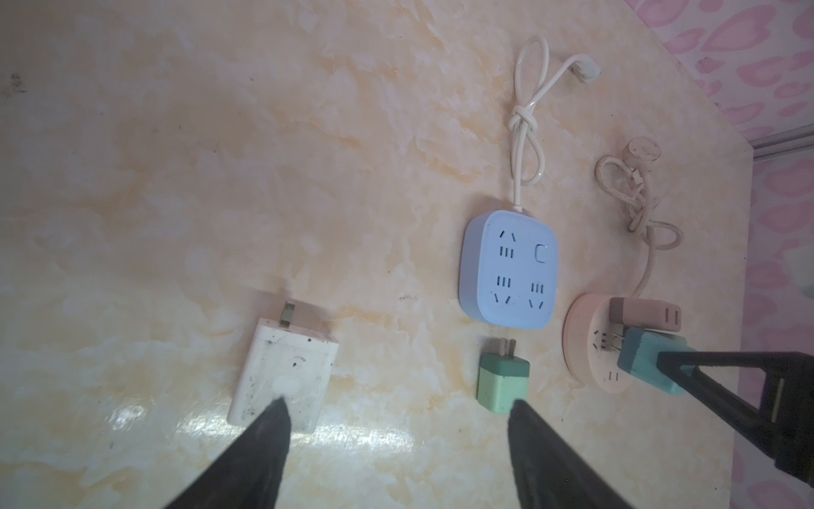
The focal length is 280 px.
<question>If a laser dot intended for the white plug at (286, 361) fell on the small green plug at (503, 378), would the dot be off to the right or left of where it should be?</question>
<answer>right</answer>
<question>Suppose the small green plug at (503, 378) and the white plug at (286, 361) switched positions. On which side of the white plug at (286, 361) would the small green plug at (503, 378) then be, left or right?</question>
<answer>left</answer>
